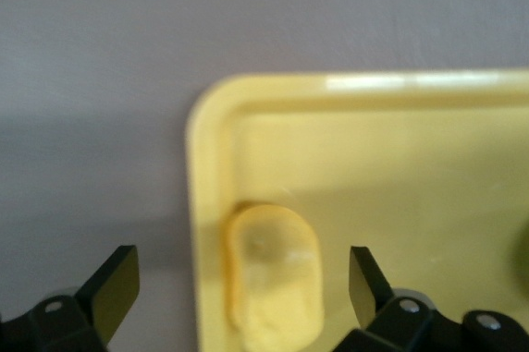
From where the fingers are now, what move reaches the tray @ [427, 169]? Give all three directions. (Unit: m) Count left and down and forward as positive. (-0.121, -0.030, 0.086)
